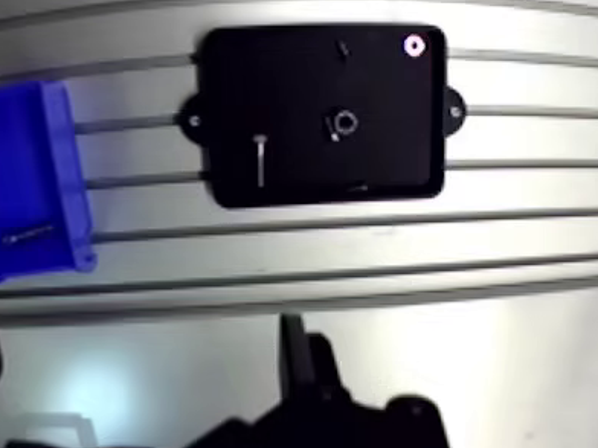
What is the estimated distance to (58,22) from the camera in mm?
435

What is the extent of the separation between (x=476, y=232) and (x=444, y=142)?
0.340ft

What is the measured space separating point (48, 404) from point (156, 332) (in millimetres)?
149

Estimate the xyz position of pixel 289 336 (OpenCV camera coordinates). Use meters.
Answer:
(-0.002, 0.029, 0.151)

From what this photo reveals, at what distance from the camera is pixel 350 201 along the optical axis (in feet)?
1.631

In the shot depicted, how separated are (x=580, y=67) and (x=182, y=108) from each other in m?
0.371

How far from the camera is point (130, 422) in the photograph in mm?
557

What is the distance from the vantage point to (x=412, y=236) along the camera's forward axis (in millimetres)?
535

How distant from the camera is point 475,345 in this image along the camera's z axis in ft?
1.880

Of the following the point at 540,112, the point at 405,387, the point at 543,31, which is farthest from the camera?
the point at 405,387

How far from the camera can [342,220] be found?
525 mm

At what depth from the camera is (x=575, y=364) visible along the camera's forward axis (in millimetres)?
596

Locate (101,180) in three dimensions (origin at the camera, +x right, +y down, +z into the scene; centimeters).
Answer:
(-17.1, -3.9, 48.9)

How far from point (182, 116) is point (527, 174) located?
321mm

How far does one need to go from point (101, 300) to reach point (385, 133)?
0.981ft

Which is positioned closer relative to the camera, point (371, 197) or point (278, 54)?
point (278, 54)

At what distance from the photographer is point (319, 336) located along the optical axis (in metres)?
0.157

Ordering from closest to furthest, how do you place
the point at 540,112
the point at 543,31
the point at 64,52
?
the point at 64,52 → the point at 543,31 → the point at 540,112

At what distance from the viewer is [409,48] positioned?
0.473m

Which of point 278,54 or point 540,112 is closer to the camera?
point 278,54

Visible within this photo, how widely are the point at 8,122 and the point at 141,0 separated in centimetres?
15.4

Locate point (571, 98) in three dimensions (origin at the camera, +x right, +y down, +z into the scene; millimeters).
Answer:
(262, -122, 507)
